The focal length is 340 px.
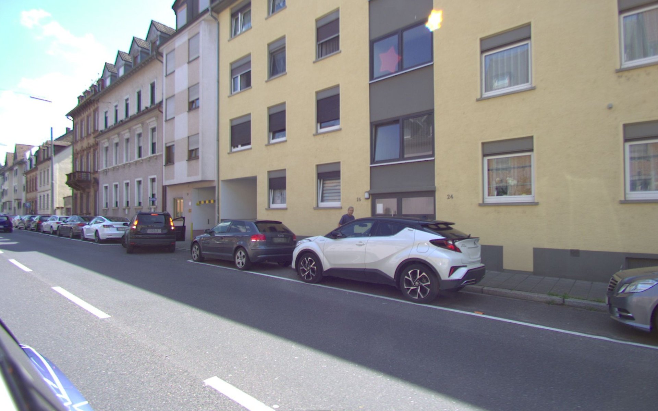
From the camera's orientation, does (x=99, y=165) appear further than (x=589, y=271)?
Yes

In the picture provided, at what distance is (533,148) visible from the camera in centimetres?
849

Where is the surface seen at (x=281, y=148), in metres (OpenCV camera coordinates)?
(-1.76, -2.26, 14.35)

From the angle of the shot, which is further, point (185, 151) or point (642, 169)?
point (185, 151)

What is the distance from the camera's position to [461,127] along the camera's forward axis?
9471 mm

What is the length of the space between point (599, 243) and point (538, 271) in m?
1.38

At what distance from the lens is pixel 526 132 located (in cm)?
842

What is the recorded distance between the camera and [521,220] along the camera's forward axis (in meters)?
8.50

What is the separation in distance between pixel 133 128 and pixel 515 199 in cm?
2592

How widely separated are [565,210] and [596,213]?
56cm

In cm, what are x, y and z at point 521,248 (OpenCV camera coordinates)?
(488, 107, 846)

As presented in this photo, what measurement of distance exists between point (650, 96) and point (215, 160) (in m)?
16.3

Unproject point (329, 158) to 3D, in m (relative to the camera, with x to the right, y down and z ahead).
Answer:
(0.22, -1.66, 12.60)

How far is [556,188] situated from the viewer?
8029 mm

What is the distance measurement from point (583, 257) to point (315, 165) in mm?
8600

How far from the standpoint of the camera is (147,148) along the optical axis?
23.5 metres

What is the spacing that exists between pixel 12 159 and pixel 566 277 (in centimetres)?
8955

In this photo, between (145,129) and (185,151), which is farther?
(145,129)

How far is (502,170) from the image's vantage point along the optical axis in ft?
30.2

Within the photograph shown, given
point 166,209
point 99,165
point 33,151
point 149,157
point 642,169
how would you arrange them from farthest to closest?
point 33,151 → point 99,165 → point 149,157 → point 166,209 → point 642,169

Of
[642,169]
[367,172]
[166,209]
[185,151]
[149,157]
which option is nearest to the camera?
[642,169]

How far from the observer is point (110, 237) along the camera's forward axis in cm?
1768

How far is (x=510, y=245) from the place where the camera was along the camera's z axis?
8.64 m
